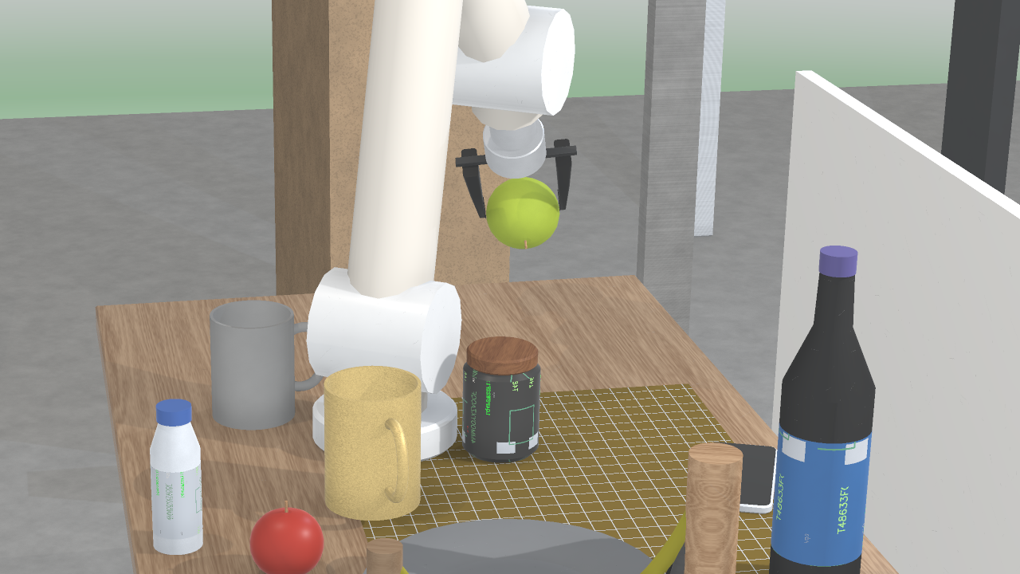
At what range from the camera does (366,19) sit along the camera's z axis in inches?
141.24

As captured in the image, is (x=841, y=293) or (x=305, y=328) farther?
(x=305, y=328)

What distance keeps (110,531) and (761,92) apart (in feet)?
11.60

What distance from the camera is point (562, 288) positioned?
8.243ft

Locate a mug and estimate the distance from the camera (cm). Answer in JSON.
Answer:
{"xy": [372, 442], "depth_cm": 188.3}

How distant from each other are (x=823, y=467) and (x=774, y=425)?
96.2 cm

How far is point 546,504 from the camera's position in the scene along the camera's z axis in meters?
1.95

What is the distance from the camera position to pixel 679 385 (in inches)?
87.84

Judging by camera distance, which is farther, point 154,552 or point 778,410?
point 778,410

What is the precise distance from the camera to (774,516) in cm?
177.5

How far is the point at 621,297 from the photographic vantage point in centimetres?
248.8

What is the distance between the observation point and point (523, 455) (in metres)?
2.03

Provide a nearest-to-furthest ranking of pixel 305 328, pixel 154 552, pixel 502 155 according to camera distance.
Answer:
pixel 154 552
pixel 305 328
pixel 502 155

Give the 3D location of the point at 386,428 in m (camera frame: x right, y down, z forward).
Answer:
(-0.110, 0.125, 1.881)

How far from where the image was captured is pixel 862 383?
1.71 meters

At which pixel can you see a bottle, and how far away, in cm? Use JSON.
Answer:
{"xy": [824, 435], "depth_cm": 171.5}

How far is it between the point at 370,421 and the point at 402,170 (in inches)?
10.10

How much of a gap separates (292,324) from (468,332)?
0.32 m

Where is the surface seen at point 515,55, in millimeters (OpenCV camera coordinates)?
(5, -230, 2110)
